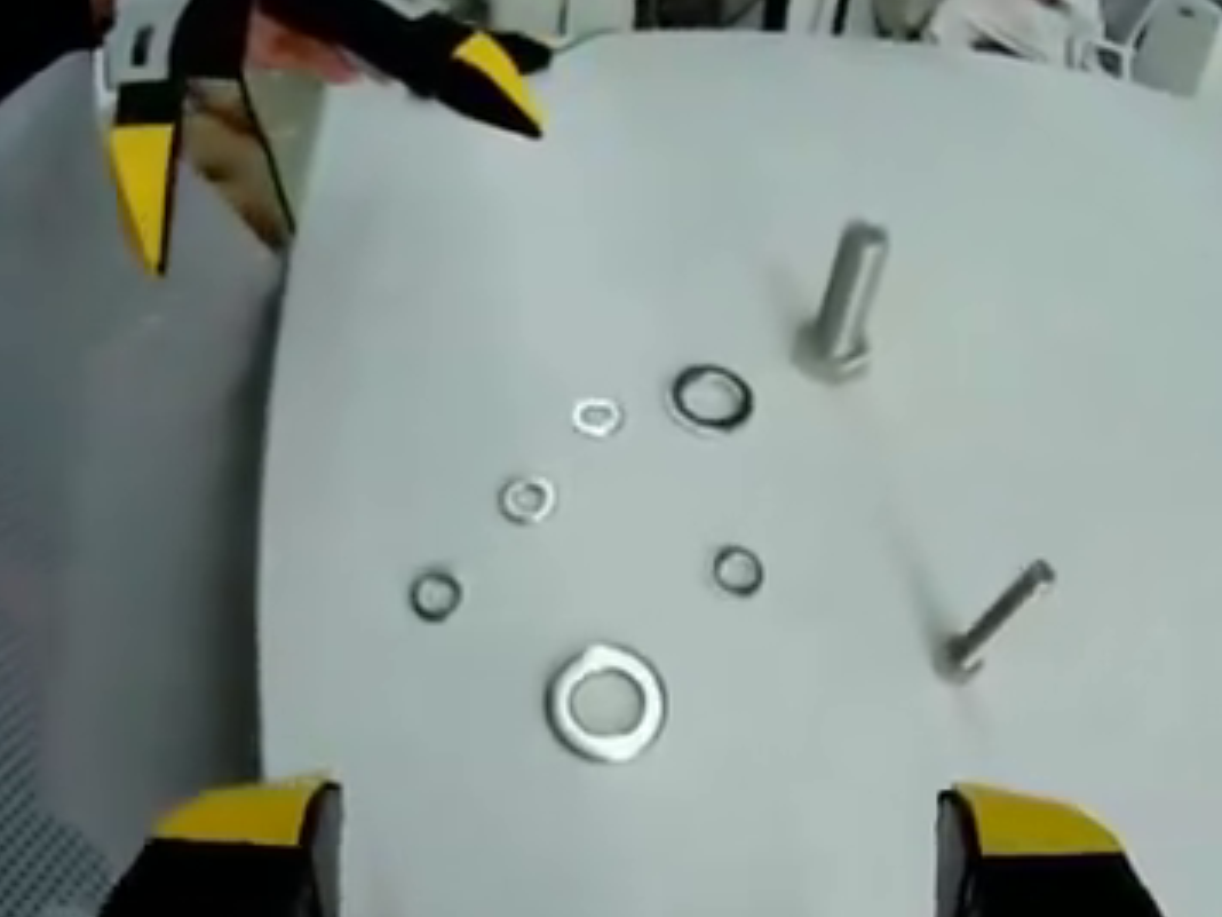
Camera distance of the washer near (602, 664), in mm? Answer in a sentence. In this image, the depth of the washer near (602, 664) is roughly 214 mm.
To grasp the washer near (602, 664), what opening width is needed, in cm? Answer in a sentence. A gripper closing on the washer near (602, 664) needs an opening of about 3.4 cm.
